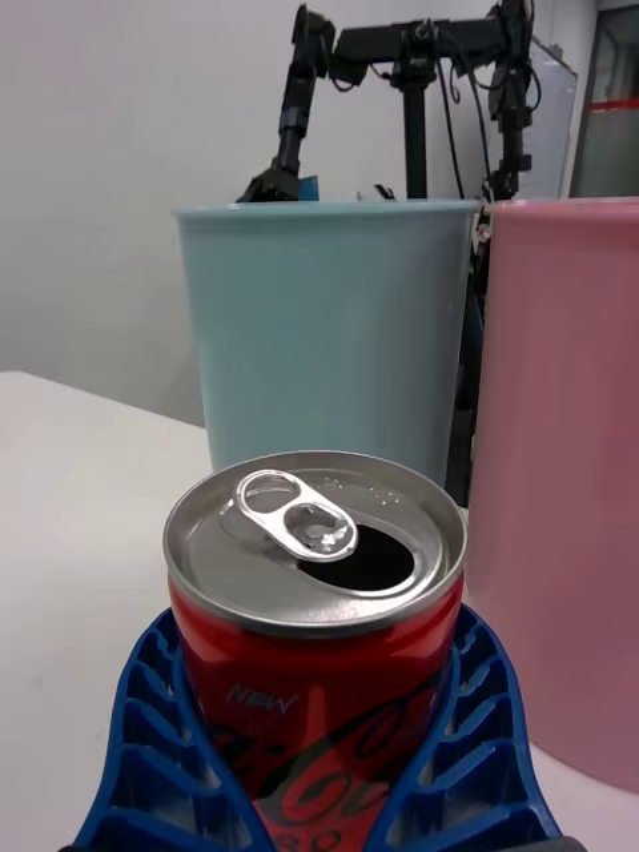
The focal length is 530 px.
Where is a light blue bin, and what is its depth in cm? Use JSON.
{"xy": [356, 326], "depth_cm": 23.4}
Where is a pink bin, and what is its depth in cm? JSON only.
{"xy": [553, 551], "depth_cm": 19.5}
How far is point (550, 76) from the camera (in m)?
3.390
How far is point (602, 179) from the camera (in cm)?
588.8
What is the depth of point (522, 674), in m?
0.226
